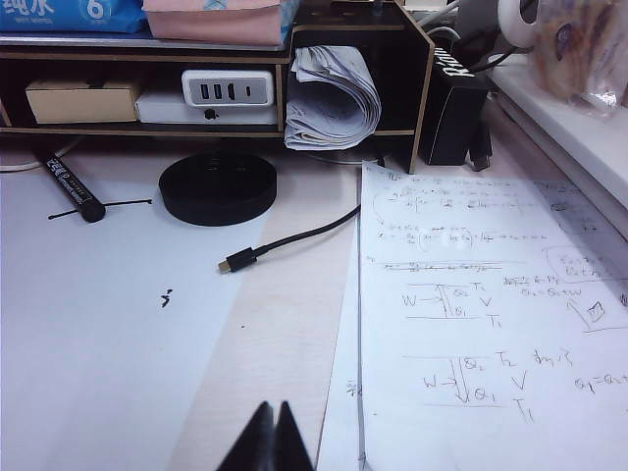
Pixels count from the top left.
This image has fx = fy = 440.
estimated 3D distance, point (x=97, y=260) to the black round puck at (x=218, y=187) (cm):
11.6
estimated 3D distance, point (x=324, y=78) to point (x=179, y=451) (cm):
27.6
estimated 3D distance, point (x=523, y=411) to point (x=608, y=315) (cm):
10.9
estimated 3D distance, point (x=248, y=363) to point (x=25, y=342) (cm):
13.2
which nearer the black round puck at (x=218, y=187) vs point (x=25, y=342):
point (x=25, y=342)
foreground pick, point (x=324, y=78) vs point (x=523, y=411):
point (x=523, y=411)
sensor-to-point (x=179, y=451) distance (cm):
21.2
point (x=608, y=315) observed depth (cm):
29.1
